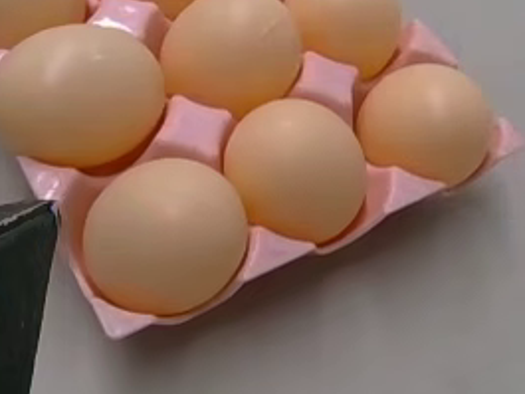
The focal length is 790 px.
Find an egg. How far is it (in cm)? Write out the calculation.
Position in the image: (165, 228)
Edges: (84, 237), (246, 237)
Size in the image = 246 - 84 = 162 px
Physical size ≈ 4.2 cm
Distance = focal length · physical size / size in the image = 790 · 4.2 / 162 = 20.5 cm
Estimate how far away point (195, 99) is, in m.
0.230
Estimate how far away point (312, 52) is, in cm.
24.5
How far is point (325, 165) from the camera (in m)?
0.208
